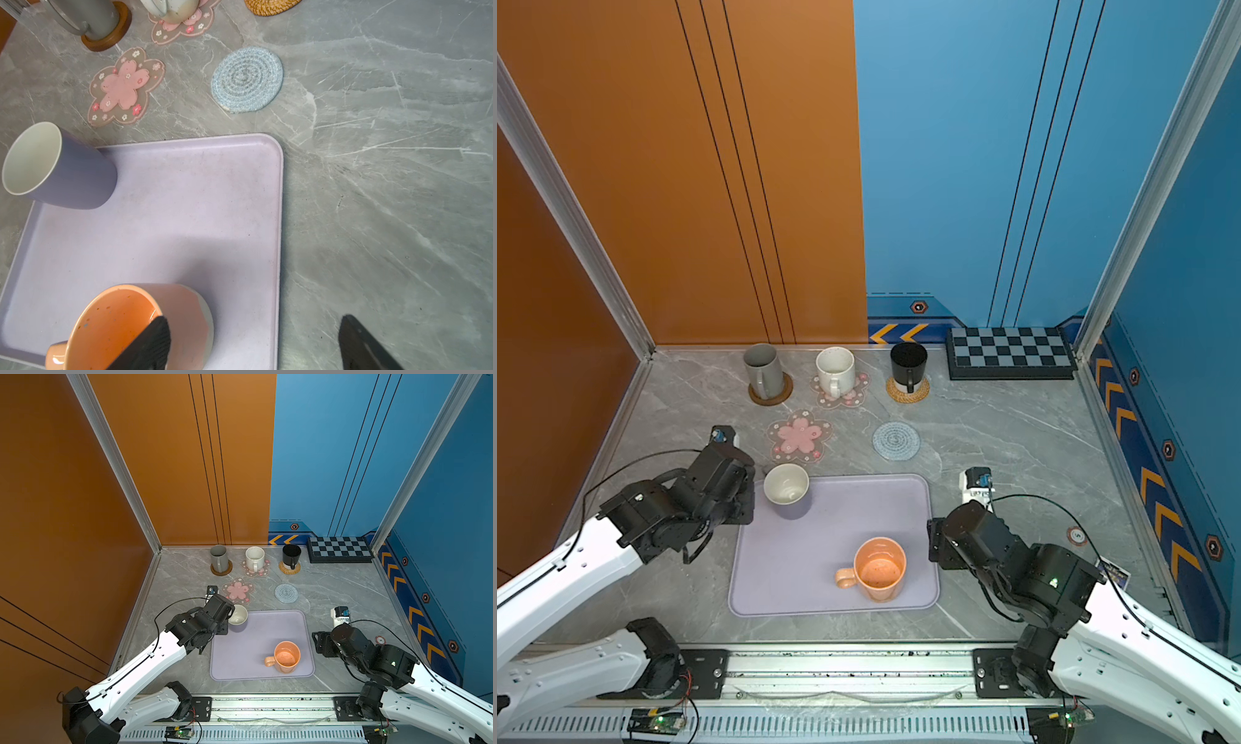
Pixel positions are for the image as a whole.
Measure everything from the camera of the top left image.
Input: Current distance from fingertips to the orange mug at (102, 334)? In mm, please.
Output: 176
